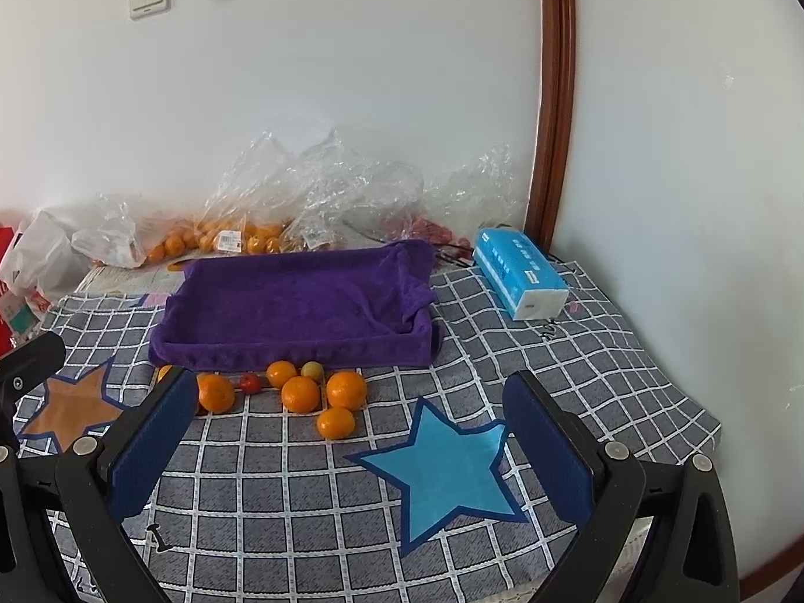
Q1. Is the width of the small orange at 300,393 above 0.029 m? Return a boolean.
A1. True

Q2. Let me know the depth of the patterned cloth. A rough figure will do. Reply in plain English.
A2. Maybe 0.24 m.

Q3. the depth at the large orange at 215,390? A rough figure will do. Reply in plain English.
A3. Maybe 0.34 m.

